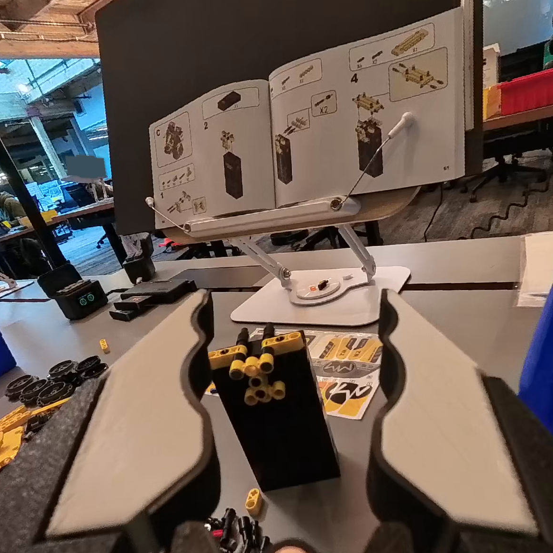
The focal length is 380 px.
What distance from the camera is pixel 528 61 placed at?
339.7cm

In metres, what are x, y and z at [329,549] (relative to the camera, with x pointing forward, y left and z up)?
(0.195, -0.031, -0.156)

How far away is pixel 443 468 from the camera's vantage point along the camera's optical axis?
6.4cm

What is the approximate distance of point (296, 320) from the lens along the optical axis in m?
0.473

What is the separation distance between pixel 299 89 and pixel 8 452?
445 millimetres

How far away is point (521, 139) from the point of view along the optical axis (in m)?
1.578

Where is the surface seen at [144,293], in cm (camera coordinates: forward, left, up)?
(69.8, 23.0, -3.9)

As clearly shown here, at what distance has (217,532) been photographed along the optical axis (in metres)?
0.219

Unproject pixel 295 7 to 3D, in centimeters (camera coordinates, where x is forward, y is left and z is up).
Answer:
(39.3, -2.1, 24.2)

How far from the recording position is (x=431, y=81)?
330 mm

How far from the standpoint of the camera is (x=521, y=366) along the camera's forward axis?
0.950 feet

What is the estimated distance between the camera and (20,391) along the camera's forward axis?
485 millimetres

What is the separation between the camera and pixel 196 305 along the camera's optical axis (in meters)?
0.122
